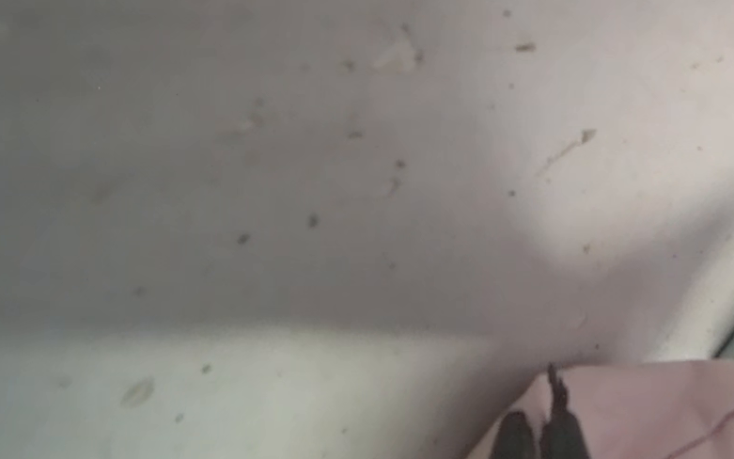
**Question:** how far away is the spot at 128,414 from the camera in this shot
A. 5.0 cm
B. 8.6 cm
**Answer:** B.

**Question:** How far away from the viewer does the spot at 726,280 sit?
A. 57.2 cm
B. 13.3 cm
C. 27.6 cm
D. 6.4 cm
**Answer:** B.

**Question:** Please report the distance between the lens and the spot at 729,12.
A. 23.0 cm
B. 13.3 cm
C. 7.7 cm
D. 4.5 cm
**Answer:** C.

